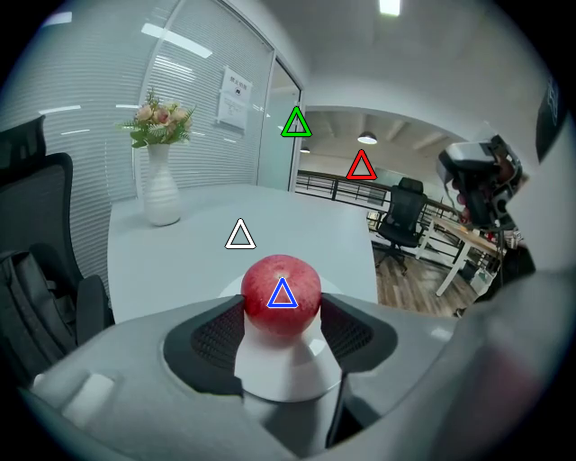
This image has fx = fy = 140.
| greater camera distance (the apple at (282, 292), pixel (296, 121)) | pixel (296, 121) |
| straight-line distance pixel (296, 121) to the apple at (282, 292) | 267 centimeters |
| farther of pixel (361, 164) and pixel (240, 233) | pixel (361, 164) |
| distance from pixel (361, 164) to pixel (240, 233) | 521 centimeters |
